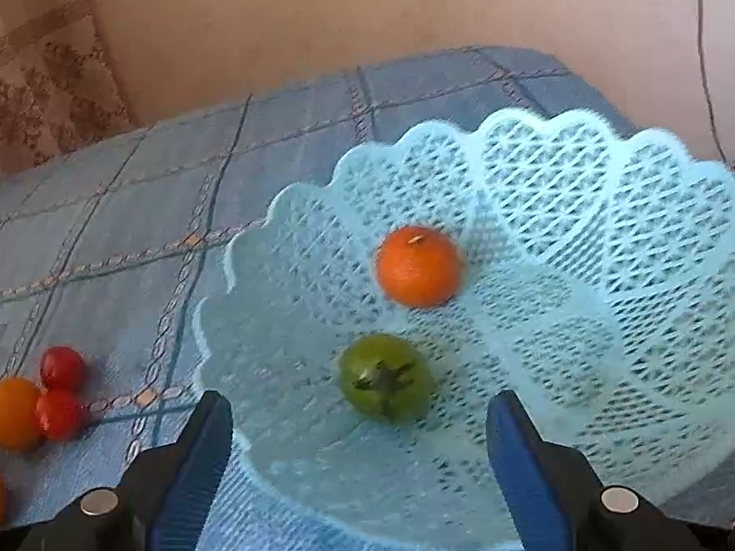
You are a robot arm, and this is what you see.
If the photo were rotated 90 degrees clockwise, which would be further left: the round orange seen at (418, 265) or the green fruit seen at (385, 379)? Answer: the green fruit
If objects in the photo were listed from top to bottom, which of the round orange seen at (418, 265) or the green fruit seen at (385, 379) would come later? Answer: the green fruit
